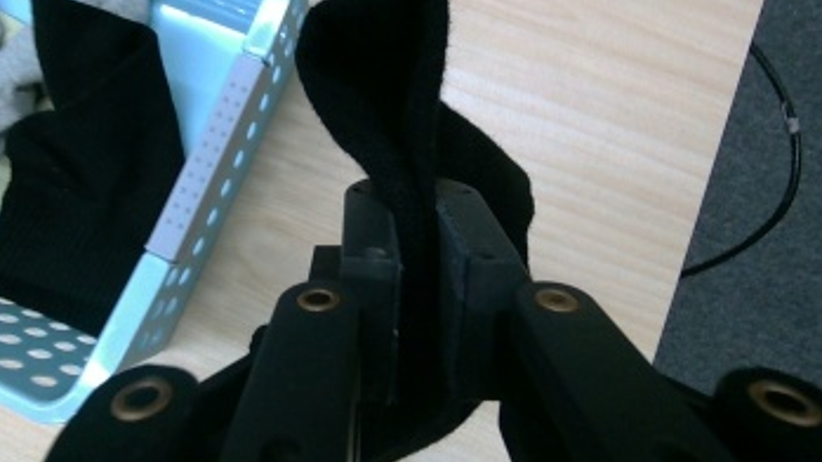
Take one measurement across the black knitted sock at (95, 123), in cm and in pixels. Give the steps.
Real size ≈ 14.1 cm
Edge pixels: (53, 318), (119, 18)
Size in the image = √((119 - 53)² + (318 - 18)²) = 307 px
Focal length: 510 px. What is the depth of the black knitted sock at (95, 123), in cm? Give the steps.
Distance from the camera = focal length · real size / size in the image = 510 · 14.1 / 307 = 23.4 cm
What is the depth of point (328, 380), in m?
0.06
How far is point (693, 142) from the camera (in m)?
0.26
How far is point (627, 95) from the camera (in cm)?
26.1
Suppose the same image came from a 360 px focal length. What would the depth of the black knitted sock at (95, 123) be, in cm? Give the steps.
Distance from the camera = focal length · real size / size in the image = 360 · 14.1 / 307 = 16.5 cm
